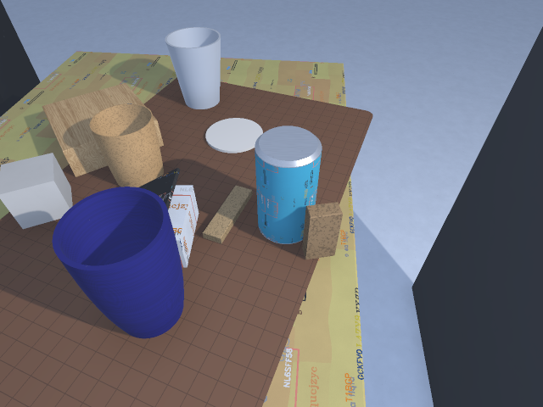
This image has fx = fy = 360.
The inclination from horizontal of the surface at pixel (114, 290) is 89°.
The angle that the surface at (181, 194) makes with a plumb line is 90°.
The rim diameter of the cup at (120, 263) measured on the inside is 8 centimeters.
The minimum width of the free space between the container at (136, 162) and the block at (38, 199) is 5 centimeters.
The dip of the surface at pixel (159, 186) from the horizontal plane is 30°.
